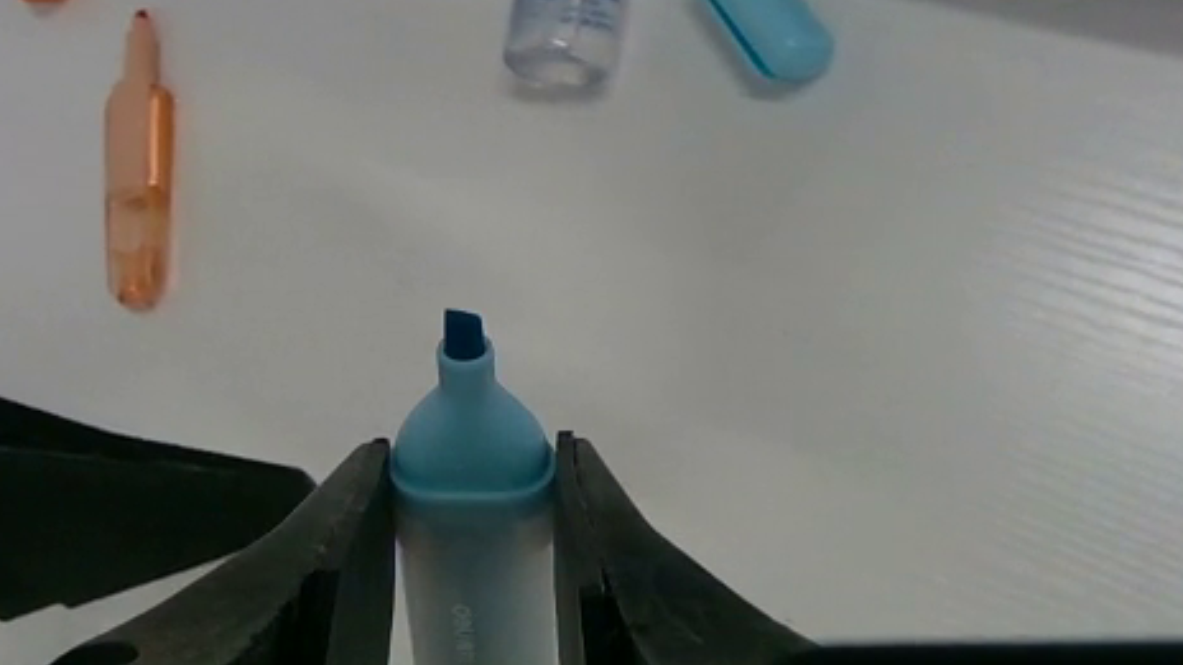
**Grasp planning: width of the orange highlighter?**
1.0 inches.

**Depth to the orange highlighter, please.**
14.6 inches.

